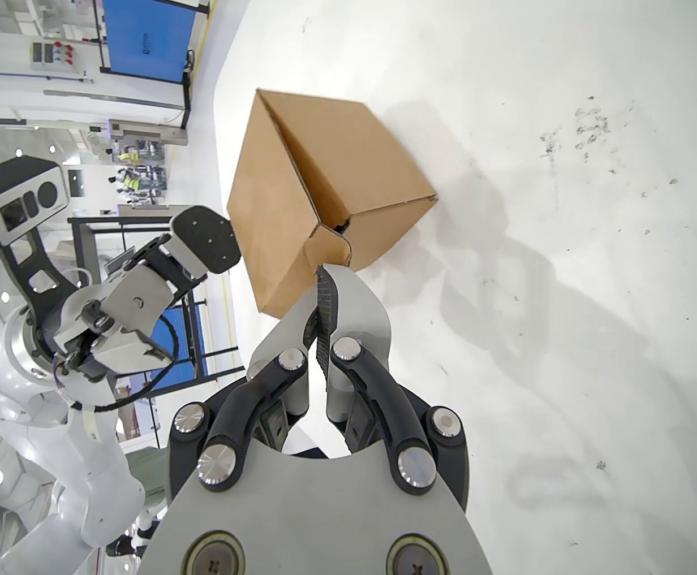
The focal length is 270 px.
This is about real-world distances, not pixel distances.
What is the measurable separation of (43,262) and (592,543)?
0.384 metres

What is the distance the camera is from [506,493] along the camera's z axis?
0.497ft

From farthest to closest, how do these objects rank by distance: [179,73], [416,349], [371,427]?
1. [179,73]
2. [416,349]
3. [371,427]

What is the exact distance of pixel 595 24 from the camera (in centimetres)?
9.1

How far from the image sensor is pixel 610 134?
9.7cm

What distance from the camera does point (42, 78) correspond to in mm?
2599

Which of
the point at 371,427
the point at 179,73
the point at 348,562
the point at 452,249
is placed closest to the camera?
the point at 348,562

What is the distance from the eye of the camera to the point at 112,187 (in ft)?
12.859

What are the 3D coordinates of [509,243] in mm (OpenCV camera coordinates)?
(78, -21, 134)

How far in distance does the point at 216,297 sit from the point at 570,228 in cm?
382.5

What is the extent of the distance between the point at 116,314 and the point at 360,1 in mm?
277

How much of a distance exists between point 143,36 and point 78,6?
846 millimetres

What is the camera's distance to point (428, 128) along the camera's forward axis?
0.158m

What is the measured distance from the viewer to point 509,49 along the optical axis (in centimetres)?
11.7

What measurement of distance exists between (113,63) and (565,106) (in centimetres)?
485.6

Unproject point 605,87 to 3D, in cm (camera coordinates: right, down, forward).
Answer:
(9.7, -7.5, 9.4)

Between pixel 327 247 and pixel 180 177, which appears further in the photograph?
pixel 180 177

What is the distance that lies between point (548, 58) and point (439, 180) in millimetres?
70

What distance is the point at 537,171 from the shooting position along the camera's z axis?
11.9 cm

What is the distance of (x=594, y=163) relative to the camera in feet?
0.336

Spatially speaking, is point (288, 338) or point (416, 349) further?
point (416, 349)

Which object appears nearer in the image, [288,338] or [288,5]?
[288,338]

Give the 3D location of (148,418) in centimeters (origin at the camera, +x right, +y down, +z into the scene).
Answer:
(-296.5, 194.3, 378.8)
